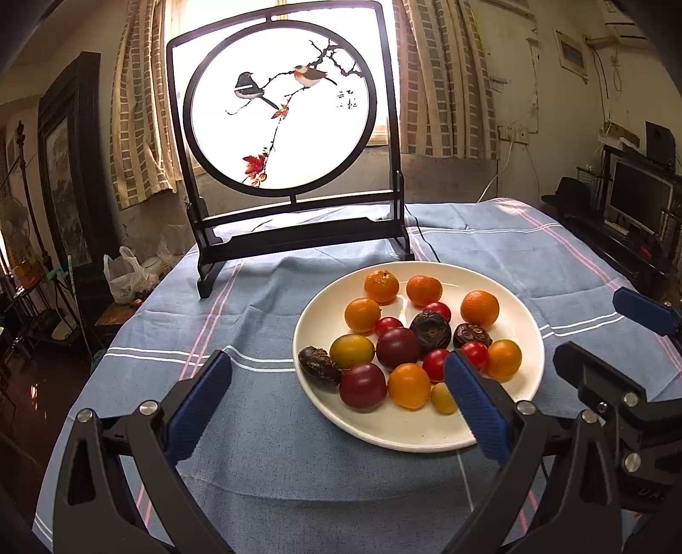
Adding atmospheric haze in post, where far objects fade toward gray, which of the dark brown wrinkled fruit at 316,362 or the bird painting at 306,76 would keep more of its original color?
A. the dark brown wrinkled fruit
B. the bird painting

A

Would a stick that only spans the distance from the camera to the dark brown wrinkled fruit at 316,362 be long enough to touch the bird painting from the camera?
A. no
B. yes

A

